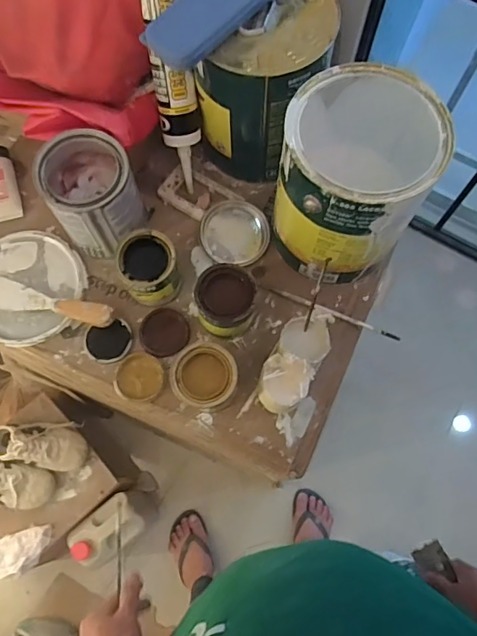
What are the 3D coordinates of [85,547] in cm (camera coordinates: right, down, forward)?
(-34.9, 52.3, 112.5)

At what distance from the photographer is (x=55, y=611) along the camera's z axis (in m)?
1.34

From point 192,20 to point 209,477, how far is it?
125.7 centimetres

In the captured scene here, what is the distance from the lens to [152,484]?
55.68 inches

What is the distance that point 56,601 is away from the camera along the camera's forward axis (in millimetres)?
1337

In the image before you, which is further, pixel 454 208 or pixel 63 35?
pixel 454 208

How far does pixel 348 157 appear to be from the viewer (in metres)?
0.61

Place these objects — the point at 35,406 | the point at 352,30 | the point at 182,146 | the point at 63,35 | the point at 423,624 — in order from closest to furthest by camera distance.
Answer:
the point at 423,624 < the point at 63,35 < the point at 182,146 < the point at 352,30 < the point at 35,406

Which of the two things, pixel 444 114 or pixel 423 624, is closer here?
pixel 423 624

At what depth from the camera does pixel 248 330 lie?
2.057ft

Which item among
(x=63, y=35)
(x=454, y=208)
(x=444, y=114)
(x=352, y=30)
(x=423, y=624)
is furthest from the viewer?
(x=454, y=208)

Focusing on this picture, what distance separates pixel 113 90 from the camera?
59.7 centimetres

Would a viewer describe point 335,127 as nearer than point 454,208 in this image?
Yes

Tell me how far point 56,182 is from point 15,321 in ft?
0.60

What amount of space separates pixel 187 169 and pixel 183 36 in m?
0.20

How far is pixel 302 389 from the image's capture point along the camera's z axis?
54.6cm

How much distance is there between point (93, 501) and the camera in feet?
3.88

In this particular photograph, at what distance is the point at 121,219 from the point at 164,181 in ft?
0.39

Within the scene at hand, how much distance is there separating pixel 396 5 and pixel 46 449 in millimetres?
1512

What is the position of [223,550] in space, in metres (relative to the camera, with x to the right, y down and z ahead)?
(-0.043, 0.678, 1.437)

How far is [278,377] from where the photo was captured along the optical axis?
549 millimetres

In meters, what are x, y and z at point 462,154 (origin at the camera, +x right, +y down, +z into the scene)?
(0.636, -0.463, 1.399)

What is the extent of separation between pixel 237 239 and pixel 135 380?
230mm
